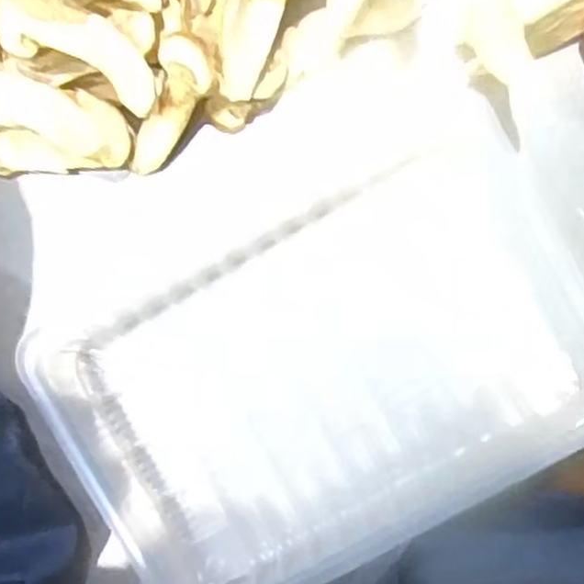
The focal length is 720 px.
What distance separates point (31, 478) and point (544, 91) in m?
0.26

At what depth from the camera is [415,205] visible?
1.000 ft

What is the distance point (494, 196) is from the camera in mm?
302

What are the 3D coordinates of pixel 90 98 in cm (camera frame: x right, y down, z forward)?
(-8.0, -7.5, 29.8)

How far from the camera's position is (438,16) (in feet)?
0.98

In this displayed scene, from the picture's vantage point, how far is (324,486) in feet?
0.98

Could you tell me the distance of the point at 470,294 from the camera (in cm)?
30.0

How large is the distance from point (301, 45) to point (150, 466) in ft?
0.61

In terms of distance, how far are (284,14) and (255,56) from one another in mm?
20

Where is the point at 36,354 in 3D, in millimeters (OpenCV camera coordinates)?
(-101, 26, 287)

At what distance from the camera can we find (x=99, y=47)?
0.28m

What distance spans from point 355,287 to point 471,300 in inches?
1.92

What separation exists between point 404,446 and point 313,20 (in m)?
0.17

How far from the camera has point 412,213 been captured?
30.4 centimetres

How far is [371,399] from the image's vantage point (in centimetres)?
29.8

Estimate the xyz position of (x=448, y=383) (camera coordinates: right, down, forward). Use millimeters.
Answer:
(66, 39, 298)

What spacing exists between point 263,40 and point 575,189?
138 millimetres

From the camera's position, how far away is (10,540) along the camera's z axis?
27.3 cm
